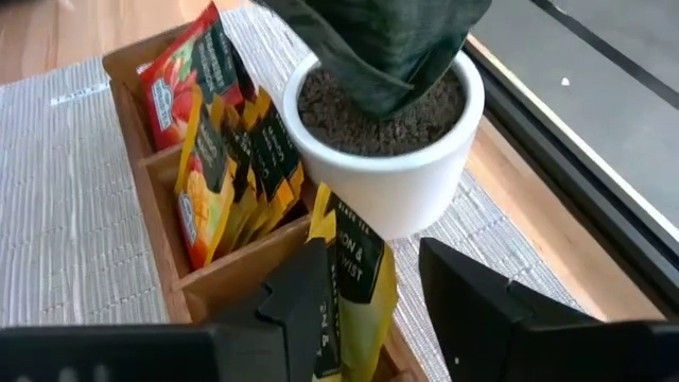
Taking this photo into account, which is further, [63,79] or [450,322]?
[63,79]

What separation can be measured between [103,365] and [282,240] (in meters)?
0.122

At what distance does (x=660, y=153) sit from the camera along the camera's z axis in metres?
1.163

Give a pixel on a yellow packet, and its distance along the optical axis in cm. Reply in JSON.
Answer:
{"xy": [355, 280], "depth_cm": 10.9}

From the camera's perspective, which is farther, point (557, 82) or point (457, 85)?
point (557, 82)

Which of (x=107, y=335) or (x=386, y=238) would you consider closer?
(x=107, y=335)

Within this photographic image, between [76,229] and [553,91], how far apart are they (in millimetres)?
1577

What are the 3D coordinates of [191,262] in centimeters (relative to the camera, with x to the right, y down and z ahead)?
(-7.3, 3.3, 16.1)

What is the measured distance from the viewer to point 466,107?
149mm

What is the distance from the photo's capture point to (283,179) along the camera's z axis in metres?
0.152

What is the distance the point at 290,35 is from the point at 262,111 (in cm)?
16.6

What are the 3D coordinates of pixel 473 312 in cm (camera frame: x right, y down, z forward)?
(2.6, 2.5, 7.0)

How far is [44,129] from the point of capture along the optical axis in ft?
0.884

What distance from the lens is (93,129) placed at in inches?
10.45

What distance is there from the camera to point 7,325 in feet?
0.620

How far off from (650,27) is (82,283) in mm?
2146

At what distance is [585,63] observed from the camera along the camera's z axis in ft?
4.672

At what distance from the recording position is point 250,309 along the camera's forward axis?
0.201ft

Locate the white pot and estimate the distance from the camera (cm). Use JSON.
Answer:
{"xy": [393, 180], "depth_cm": 14.1}
